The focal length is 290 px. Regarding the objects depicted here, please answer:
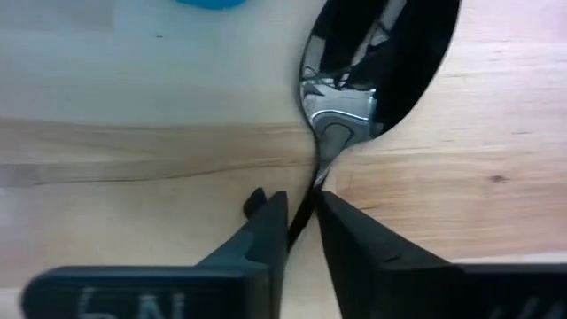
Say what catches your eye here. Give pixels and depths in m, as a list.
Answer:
- silver spoon (372, 62): 0.097 m

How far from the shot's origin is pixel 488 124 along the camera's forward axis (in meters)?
0.107

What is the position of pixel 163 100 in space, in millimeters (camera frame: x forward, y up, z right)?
(94, 19, -39)

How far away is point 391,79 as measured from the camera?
0.322 feet

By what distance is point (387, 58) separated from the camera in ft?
0.318

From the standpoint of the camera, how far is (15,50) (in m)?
0.088

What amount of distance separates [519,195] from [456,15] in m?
0.073

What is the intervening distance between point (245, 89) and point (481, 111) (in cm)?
8.7

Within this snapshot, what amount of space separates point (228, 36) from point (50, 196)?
78 mm

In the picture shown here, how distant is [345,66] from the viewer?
96mm

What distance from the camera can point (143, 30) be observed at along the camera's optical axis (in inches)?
3.61

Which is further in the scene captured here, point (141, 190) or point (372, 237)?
point (141, 190)

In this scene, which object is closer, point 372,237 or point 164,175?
point 372,237

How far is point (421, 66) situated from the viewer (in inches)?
3.88

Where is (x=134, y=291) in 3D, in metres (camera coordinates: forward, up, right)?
(0.033, -0.016, -0.017)

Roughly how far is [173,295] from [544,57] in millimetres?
143

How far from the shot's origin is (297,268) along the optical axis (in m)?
0.105

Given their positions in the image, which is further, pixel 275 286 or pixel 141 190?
pixel 141 190
